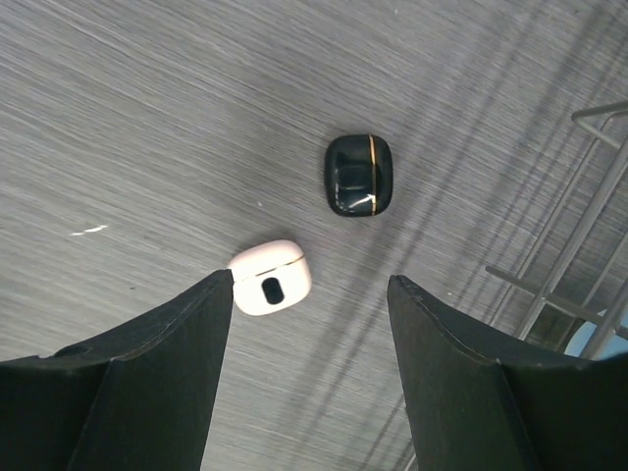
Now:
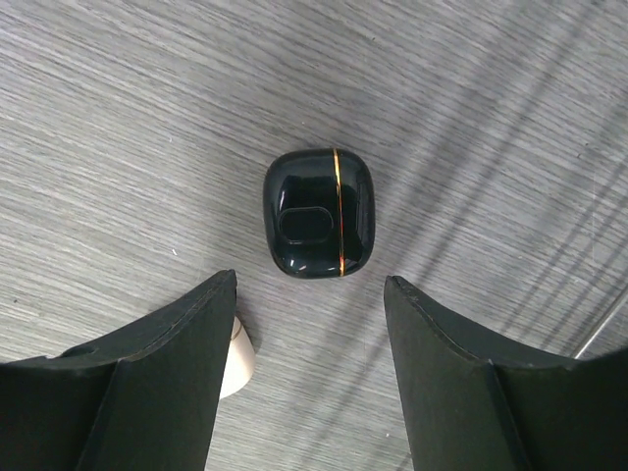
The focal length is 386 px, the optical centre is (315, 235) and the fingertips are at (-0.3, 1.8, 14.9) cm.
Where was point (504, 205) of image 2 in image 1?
[472, 177]
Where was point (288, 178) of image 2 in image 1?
[340, 154]
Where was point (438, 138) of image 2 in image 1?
[428, 133]
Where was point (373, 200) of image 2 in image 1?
[392, 172]
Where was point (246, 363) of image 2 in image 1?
[307, 278]
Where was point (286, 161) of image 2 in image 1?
[338, 142]
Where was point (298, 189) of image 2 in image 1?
[346, 163]
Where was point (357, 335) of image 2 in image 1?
[379, 268]
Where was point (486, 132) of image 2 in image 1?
[457, 130]
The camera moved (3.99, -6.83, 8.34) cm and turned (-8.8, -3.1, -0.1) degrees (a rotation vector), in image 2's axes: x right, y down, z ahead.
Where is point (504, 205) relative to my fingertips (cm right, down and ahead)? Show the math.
Match in image 1: (472, 177)
Lens distortion: small
With the camera's turn undone = (472, 177) rotated by (8.8, 3.1, 0.1) degrees = (503, 112)
Shift in y = 112 − 205 = -93 px
Pixels from centre = 112 − 235 = -123 px
Depth = (focal length × move down − pixels from centre × move ahead) / shift = (386 × (-6.83) − (-123) × 8.34) / (-93) = (-2636.38 − (-1025.82)) / (-93) = -1610.56 / (-93) = 17.3 cm
Right of the camera = (x − centre x) × depth / focal length = (504 − 315) × 17.3 / 386 = 8.5 cm
Down from the camera = (y − centre y) × depth / focal length = (205 − 235) × 17.3 / 386 = -1.3 cm
Offset = (right, down, depth) − fingertips = (8.5, -1.3, 17.3) − (-0.3, 1.8, 14.9) = (8.8, -3.1, 2.4) cm
If I closed now, would that point be between the fingertips? no
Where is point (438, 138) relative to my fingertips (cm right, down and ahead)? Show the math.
Match in image 1: (428, 133)
Lens distortion: small
With the camera's turn undone = (428, 133) rotated by (8.8, 3.1, 0.1) degrees = (458, 64)
Shift in y = 64 − 138 = -74 px
Pixels from centre = 64 − 235 = -171 px
Depth = (focal length × move down − pixels from centre × move ahead) / shift = (386 × (-6.83) − (-171) × 8.34) / (-74) = (-2636.38 − (-1426.14)) / (-74) = -1210.24 / (-74) = 16.4 cm
Right of the camera = (x − centre x) × depth / focal length = (438 − 315) × 16.4 / 386 = 5.2 cm
Down from the camera = (y − centre y) × depth / focal length = (138 − 235) × 16.4 / 386 = -4.1 cm
Offset = (right, down, depth) − fingertips = (5.2, -4.1, 16.4) − (-0.3, 1.8, 14.9) = (5.5, -5.9, 1.5) cm
If I closed now, would that point be between the fingertips? no
